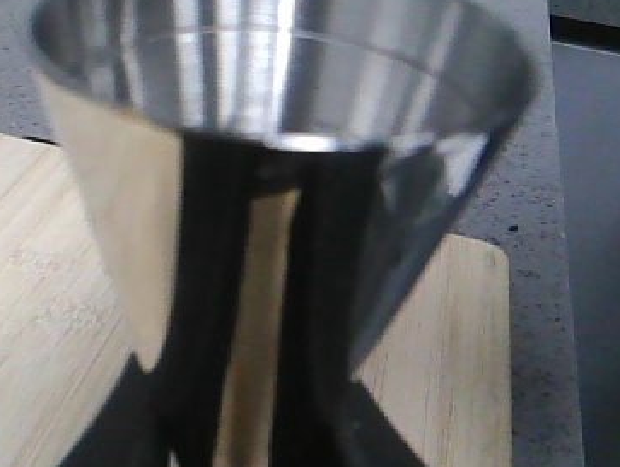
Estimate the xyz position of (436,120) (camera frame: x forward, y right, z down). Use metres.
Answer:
(0.106, 0.016, -0.014)

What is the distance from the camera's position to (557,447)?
0.261m

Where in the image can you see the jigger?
(284, 127)

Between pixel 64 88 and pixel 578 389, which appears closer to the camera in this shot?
pixel 64 88

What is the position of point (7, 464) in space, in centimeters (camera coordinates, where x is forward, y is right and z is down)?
(20.7, -7.4, 5.6)

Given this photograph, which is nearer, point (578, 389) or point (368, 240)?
point (368, 240)

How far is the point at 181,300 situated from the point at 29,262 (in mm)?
212

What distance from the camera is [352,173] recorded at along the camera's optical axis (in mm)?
63

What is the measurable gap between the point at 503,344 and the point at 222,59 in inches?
7.23

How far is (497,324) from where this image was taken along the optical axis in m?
0.278

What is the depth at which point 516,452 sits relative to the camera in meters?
0.257

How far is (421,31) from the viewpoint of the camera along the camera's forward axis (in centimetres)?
10.9

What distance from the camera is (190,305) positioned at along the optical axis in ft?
0.241

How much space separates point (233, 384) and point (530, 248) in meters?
0.283

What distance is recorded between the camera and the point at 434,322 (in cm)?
27.5

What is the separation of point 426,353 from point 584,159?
1.767 ft

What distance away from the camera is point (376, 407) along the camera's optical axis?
9.2cm

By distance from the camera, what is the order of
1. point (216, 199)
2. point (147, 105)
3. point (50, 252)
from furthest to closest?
1. point (50, 252)
2. point (147, 105)
3. point (216, 199)
